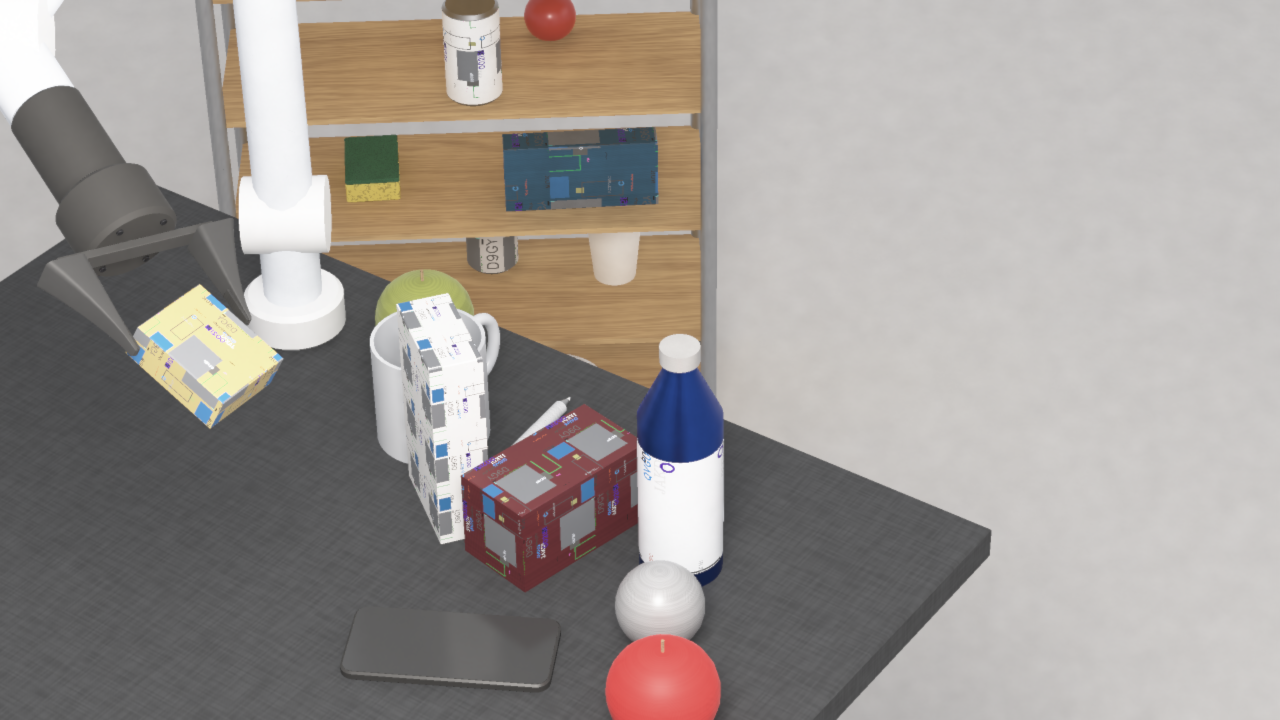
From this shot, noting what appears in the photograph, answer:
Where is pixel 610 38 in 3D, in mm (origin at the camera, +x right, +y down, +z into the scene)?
(-36, -390, 3662)

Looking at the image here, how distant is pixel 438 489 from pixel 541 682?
7.53 inches

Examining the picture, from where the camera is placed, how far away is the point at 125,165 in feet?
6.468

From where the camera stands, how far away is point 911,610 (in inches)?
89.22

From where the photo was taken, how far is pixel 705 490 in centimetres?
223.7

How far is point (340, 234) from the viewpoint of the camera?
11.887 feet

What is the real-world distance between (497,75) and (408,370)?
4.151 feet

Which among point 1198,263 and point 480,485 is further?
point 1198,263

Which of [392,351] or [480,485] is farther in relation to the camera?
[392,351]

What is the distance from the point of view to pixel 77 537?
2347 mm

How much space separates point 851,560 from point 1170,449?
158.5 centimetres

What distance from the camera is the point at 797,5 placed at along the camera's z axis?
4.726 m

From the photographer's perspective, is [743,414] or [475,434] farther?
[743,414]

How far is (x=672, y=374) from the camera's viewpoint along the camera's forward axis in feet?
7.188

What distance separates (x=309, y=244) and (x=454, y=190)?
1216mm

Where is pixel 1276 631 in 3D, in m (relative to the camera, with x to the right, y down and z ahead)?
(0.746, 0.318, 3.535)

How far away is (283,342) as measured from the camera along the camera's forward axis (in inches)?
99.67

